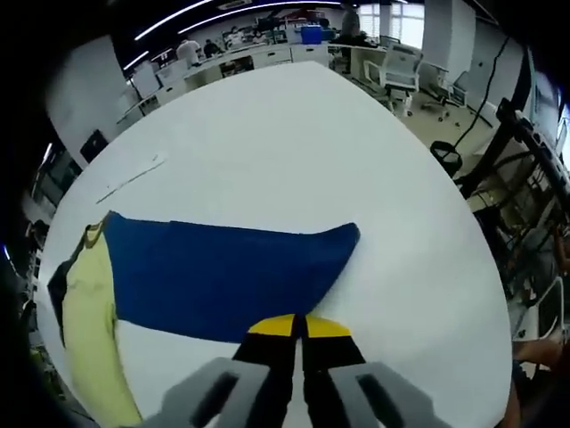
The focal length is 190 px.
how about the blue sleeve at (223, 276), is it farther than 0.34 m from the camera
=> No.
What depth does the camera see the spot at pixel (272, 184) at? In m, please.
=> 0.212 m.
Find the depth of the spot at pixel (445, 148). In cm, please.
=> 90.1 cm.
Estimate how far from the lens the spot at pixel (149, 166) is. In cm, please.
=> 29.1 cm.
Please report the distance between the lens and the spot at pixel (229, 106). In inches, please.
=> 14.5 in.
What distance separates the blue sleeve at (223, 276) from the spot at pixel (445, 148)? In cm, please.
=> 146.0 cm.
